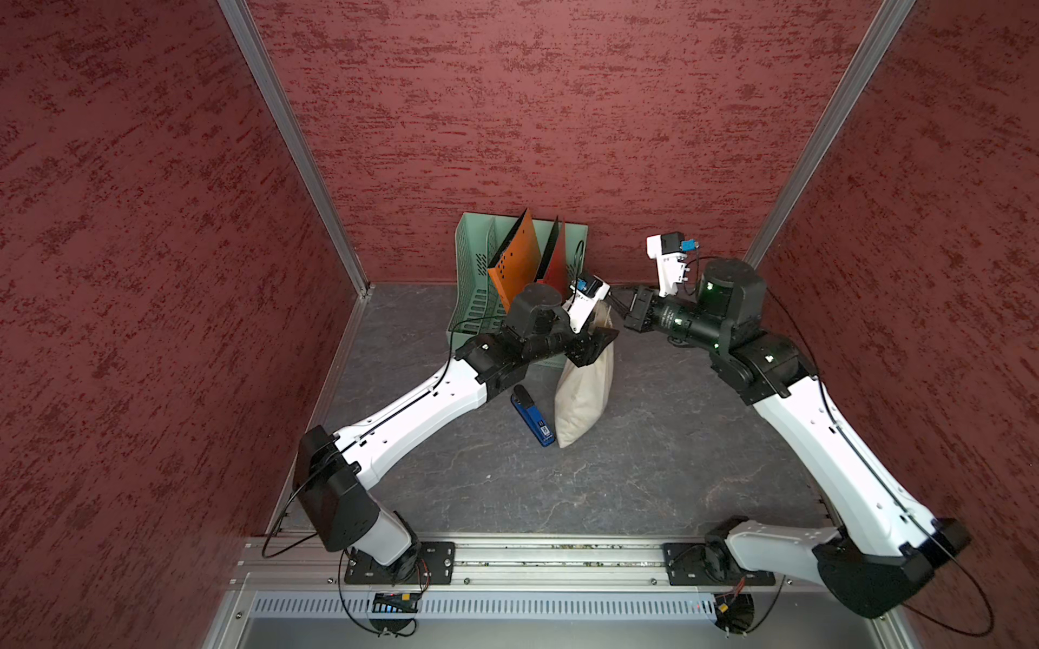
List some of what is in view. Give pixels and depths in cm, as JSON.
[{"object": "green plastic file organizer", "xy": [478, 238], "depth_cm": 105.0}, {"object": "blue black stapler", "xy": [531, 414], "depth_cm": 91.3}]
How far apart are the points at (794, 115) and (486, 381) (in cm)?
91.5
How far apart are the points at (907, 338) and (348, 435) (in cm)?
92.9
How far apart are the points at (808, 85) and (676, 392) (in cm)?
73.3
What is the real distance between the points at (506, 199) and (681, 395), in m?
0.68
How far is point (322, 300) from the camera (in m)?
1.05
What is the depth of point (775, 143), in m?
0.92
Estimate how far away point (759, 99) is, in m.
0.84
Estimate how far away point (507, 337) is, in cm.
56.1
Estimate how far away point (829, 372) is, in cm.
88.9
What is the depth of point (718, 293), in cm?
46.8
